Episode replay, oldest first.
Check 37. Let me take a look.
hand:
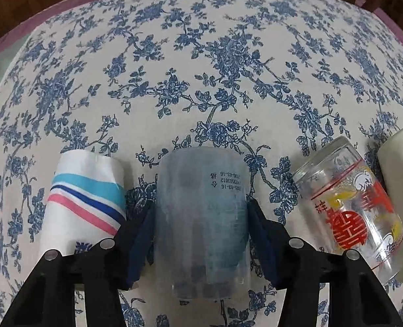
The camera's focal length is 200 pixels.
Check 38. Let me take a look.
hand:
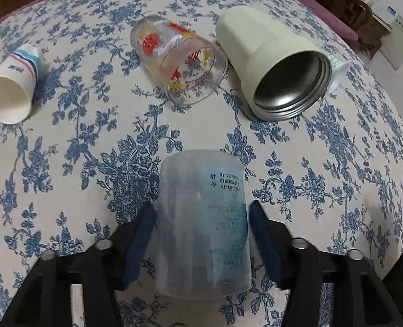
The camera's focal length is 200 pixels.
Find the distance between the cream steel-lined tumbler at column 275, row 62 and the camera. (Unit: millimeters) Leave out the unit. 130
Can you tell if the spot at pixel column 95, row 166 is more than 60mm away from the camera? Yep.
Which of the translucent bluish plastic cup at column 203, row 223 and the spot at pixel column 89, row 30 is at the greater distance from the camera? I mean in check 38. spot at pixel column 89, row 30
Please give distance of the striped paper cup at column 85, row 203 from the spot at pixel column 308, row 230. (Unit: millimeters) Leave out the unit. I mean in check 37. 161
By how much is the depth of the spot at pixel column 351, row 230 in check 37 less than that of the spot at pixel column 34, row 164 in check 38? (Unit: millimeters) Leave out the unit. 49
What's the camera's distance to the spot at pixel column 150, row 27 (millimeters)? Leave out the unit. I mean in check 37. 232
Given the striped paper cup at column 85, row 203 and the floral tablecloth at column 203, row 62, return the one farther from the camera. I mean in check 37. floral tablecloth
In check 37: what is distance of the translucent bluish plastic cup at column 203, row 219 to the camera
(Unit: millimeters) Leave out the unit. 98
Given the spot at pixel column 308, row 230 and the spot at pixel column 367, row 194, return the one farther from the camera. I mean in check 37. spot at pixel column 308, row 230
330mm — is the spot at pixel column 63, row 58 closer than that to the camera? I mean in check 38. Yep.
